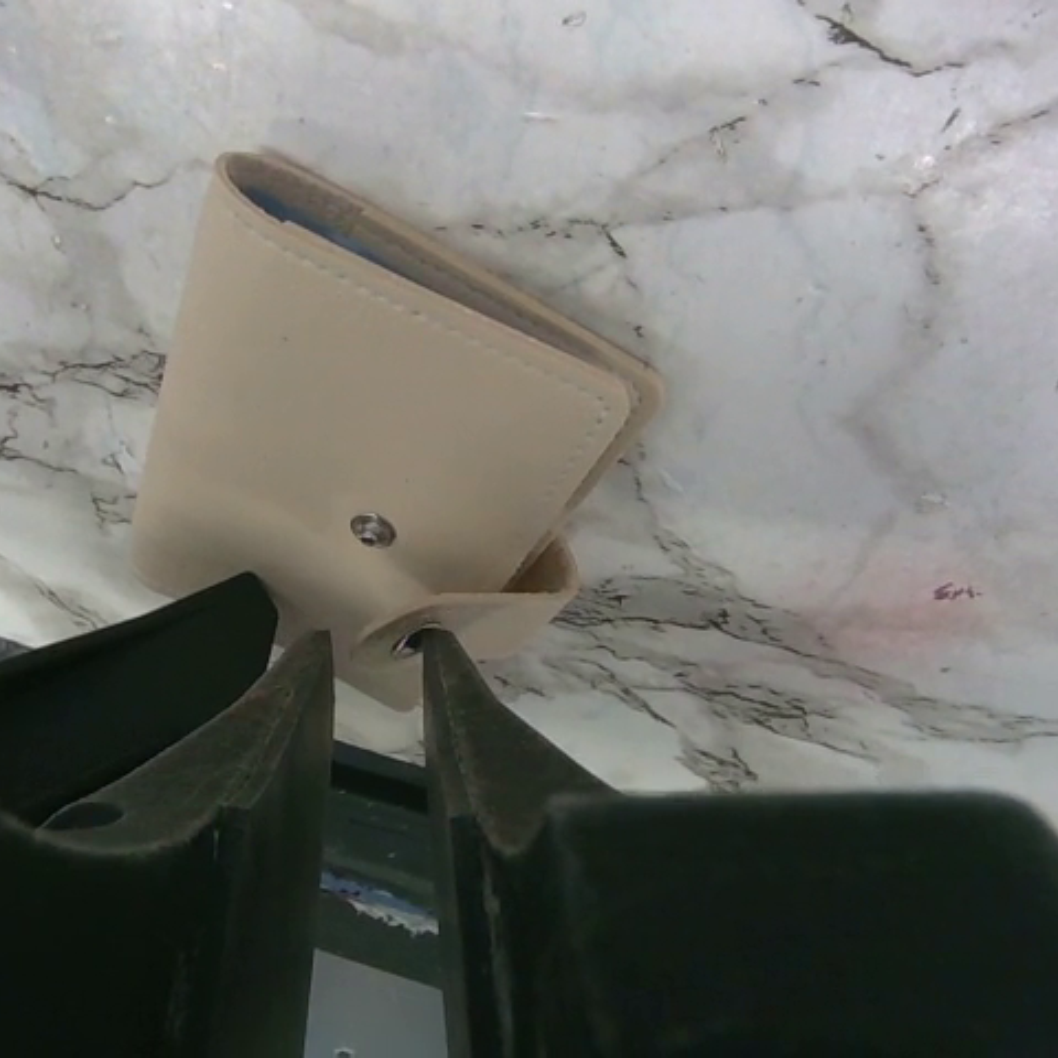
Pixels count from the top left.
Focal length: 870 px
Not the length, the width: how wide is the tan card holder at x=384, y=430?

About 82 mm.

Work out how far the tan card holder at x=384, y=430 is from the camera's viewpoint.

About 151 mm.

